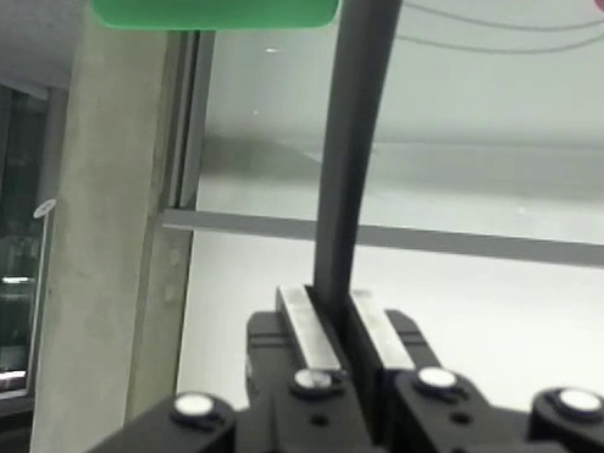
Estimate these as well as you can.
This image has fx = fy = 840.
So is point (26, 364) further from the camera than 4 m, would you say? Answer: Yes
